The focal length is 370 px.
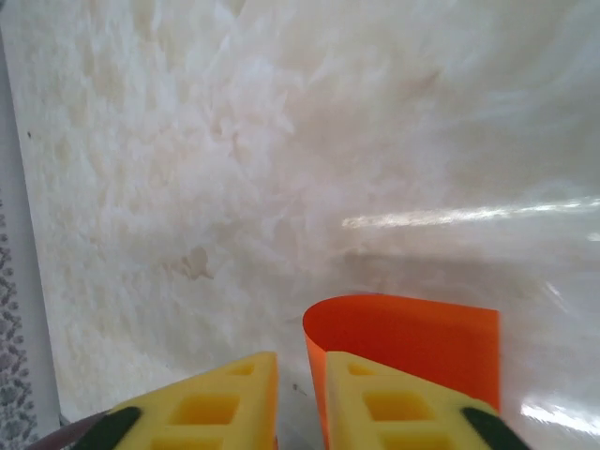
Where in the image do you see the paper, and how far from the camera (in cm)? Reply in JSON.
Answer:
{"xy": [412, 333], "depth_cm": 17.1}

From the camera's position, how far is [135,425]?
5.9 cm

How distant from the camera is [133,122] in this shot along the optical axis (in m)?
0.347

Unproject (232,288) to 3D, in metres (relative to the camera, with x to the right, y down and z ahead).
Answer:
(-0.051, 0.044, 0.274)

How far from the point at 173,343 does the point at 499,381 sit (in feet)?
0.922

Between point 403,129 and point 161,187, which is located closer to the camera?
point 403,129

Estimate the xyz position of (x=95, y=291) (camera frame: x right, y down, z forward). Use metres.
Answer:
(-0.262, 0.079, 0.467)

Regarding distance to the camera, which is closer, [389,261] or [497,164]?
[497,164]

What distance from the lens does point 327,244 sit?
20.9cm

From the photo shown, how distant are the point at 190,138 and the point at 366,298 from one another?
0.612ft

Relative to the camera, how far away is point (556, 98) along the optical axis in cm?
13.1

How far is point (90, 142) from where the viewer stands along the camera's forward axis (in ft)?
1.378

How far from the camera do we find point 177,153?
0.301m

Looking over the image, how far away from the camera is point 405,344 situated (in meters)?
0.172

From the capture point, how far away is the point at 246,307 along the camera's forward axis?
0.869 ft

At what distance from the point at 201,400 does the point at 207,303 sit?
0.236 meters

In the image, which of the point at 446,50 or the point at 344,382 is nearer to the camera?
the point at 344,382

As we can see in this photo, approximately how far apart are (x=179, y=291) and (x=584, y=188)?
0.293 meters
